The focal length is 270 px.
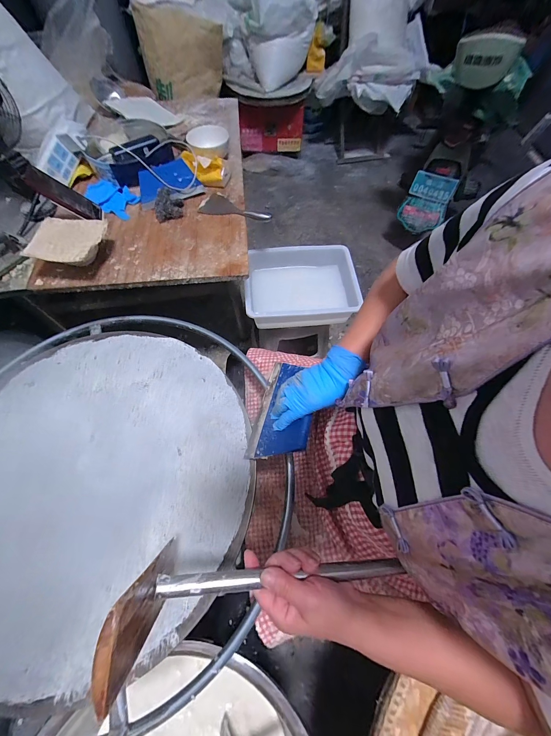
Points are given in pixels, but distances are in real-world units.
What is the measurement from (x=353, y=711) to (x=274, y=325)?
3.246 ft

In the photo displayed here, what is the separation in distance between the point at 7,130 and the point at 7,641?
4.111ft

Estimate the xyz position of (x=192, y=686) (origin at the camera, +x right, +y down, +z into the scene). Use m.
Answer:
(-0.122, 0.470, 0.394)

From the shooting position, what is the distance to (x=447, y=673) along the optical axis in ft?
0.869

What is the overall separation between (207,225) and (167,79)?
5.310 ft

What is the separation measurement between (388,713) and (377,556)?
29.0cm

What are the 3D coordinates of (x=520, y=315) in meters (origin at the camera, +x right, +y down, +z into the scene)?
(0.164, -0.035, 0.178)

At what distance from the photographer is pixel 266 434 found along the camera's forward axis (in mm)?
472

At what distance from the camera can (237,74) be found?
63.57 inches

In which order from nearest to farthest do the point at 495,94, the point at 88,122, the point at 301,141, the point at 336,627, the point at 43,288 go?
1. the point at 336,627
2. the point at 43,288
3. the point at 495,94
4. the point at 88,122
5. the point at 301,141

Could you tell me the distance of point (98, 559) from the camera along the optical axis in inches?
16.57

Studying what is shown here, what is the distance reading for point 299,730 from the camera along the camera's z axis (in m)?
0.457

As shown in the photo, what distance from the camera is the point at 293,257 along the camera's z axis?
3.033ft

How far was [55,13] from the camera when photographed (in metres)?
1.327

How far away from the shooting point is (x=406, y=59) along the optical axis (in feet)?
4.409

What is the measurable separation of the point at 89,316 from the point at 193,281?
21.50 inches

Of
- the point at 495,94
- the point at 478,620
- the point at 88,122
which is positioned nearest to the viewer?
the point at 478,620

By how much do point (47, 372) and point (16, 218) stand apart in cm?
61.8

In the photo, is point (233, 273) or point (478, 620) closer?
point (478, 620)

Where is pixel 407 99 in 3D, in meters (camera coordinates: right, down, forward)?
(0.703, -1.427, 1.420)

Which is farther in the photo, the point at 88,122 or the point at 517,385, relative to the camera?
the point at 88,122

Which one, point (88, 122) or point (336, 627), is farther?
point (88, 122)

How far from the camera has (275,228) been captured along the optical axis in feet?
5.090
